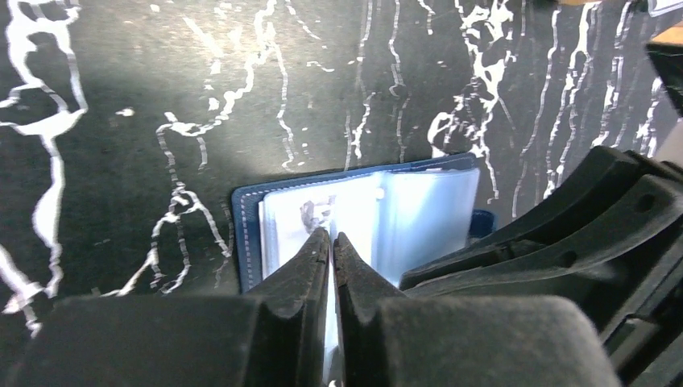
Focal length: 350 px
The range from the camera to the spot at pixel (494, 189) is 0.25 m.
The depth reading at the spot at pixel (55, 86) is 0.12 m.
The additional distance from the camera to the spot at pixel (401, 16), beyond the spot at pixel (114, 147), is 0.05 m.
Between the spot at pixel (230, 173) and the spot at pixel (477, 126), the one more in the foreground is the spot at pixel (230, 173).
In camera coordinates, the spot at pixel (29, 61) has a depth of 0.11 m.
